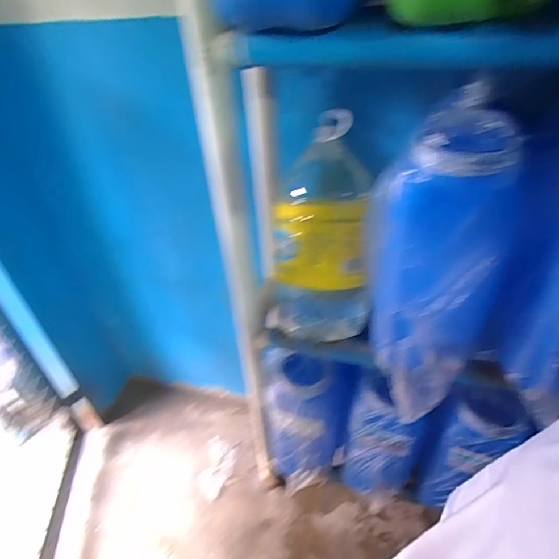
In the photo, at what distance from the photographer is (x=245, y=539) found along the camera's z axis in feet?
3.997

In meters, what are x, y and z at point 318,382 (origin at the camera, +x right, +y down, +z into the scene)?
(0.089, 0.232, 0.887)

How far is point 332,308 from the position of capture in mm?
863

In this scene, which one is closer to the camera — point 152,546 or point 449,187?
point 449,187

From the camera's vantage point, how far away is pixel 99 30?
0.781 meters

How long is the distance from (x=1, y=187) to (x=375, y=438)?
45.47 inches

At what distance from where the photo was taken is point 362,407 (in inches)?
34.49

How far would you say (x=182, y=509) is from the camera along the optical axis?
1351 millimetres

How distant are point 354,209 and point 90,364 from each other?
121.5cm

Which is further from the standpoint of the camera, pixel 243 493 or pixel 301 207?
pixel 243 493

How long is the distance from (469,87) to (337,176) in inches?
12.82

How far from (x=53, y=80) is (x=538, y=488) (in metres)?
1.096

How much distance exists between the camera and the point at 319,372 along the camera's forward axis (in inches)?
35.93

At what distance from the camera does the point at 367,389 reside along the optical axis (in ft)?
2.859

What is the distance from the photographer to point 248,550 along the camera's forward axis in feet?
3.909

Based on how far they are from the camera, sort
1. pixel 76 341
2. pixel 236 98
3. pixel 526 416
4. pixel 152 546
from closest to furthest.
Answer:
pixel 236 98 < pixel 526 416 < pixel 152 546 < pixel 76 341

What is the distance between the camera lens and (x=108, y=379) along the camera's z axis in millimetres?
1535

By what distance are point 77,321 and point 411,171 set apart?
127.4 centimetres

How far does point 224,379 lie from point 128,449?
1.358 feet

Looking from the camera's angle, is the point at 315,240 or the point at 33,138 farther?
the point at 33,138

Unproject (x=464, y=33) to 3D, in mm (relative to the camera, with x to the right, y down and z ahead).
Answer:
(201, -267, 418)

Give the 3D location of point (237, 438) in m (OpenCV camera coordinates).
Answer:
(-0.154, 0.589, 1.465)

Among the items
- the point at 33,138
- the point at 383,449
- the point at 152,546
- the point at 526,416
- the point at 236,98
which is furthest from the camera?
the point at 152,546
